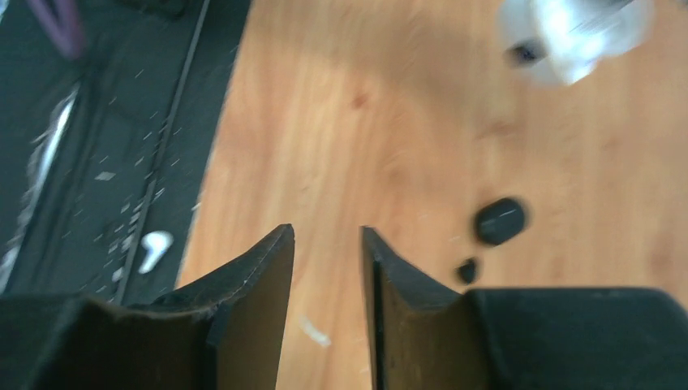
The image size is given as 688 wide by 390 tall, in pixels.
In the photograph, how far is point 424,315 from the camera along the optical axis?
4.5 cm

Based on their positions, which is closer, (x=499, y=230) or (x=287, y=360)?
(x=287, y=360)

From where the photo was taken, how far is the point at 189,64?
0.933ft

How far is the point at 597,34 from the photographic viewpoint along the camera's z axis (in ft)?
0.517

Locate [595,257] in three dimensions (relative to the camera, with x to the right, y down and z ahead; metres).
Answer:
(0.299, 0.075, 0.404)

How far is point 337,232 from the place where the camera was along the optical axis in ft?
0.997

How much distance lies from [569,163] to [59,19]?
513 mm

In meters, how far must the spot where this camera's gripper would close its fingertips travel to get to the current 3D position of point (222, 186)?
0.157

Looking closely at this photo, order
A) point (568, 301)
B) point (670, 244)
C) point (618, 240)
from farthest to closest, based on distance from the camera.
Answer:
point (670, 244) → point (618, 240) → point (568, 301)

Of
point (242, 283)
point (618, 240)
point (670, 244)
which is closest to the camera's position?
point (242, 283)

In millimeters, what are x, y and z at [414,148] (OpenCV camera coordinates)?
(74, -44, 344)

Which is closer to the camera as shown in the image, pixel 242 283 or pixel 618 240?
pixel 242 283

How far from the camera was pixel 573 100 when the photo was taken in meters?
0.433

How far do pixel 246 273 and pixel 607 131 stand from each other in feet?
1.715

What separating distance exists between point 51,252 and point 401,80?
0.321 m

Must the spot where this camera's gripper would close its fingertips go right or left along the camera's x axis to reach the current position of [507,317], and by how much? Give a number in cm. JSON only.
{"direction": "right", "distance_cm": 2.2}

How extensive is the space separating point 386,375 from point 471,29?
0.411 meters

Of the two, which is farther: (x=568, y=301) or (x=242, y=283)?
(x=242, y=283)

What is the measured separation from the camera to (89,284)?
23.8cm

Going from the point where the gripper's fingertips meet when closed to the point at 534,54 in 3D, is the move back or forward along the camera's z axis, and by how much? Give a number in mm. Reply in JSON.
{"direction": "forward", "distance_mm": 22}

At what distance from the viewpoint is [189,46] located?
0.939 ft

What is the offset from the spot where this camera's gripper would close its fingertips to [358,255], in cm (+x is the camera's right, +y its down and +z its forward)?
(2.2, 3.7, 15.8)

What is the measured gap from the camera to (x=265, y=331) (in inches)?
3.84

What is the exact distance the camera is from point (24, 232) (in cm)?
22.8

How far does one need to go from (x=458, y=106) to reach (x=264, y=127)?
8.17 inches

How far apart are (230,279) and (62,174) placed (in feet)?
0.751

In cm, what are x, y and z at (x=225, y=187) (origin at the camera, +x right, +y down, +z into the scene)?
(-9.2, -0.5, 27.8)
